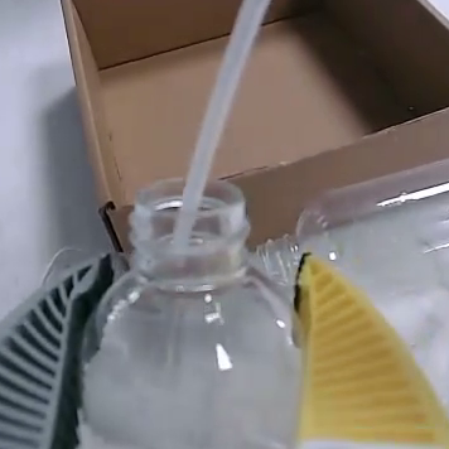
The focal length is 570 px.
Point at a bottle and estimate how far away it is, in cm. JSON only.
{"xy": [191, 360], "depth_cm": 10.3}
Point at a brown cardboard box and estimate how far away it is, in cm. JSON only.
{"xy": [365, 86], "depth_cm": 30.8}
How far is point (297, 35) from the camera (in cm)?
34.7
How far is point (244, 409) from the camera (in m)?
0.10
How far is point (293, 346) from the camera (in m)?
0.10
